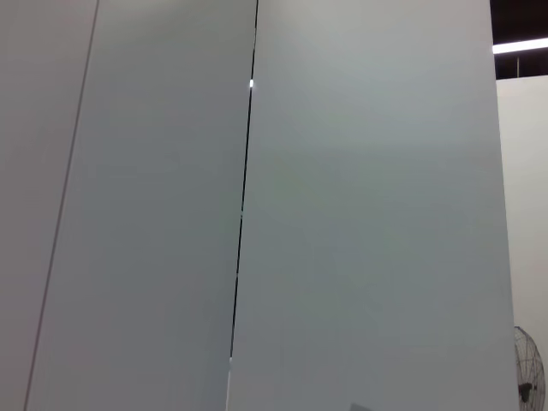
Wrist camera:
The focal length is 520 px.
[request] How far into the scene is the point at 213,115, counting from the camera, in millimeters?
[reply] ~782 mm
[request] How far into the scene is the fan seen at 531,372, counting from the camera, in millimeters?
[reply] ~2368 mm
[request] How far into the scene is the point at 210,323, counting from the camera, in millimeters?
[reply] ~749 mm
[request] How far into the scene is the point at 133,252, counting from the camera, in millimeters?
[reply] ~575 mm
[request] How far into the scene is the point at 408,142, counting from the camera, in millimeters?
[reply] ~820 mm
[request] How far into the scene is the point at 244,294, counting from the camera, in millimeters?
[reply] ~831 mm
